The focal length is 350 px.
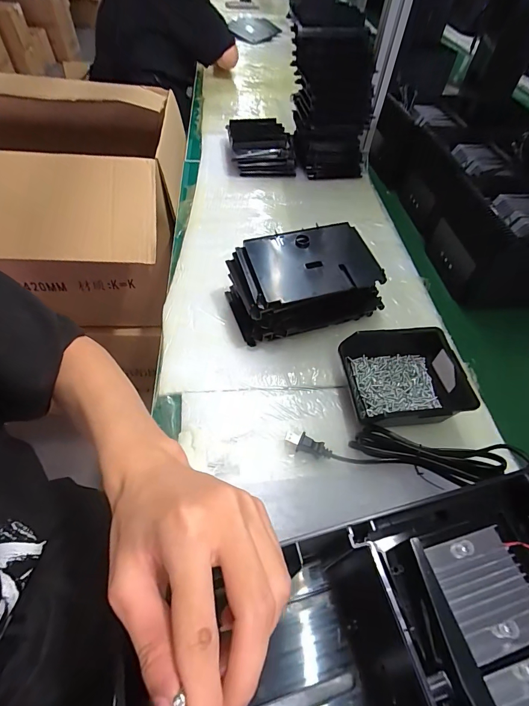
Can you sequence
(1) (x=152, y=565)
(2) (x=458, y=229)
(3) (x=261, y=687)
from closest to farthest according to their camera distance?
(1) (x=152, y=565) → (3) (x=261, y=687) → (2) (x=458, y=229)

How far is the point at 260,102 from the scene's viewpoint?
3.485 ft

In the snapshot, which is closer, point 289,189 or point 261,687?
point 261,687

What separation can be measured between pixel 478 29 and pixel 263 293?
2.029 m

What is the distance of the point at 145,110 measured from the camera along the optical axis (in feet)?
2.476

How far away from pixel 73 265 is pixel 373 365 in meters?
0.645

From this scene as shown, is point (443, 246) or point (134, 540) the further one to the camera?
point (443, 246)

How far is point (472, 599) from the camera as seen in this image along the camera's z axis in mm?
229

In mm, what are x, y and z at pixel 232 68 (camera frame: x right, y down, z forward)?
(-103, -934, 1167)

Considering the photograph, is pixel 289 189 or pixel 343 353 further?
pixel 289 189

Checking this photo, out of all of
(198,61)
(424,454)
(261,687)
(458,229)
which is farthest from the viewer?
(198,61)

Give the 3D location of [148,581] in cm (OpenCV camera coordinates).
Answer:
(-5.3, 10.5, 16.1)

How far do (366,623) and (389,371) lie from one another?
0.276 m

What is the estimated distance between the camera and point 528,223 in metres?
0.546

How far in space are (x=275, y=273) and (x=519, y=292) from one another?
16.63 inches

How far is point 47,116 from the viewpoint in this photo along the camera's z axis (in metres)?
0.862

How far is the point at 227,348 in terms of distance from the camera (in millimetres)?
500

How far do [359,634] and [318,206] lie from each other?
2.284 feet

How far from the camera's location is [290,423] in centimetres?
42.9

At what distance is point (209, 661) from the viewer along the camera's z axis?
13.4 cm

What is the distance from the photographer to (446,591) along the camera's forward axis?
0.757ft

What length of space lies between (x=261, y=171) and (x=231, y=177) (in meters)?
0.068

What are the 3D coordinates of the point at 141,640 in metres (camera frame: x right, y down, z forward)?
(-0.051, 0.120, 0.147)
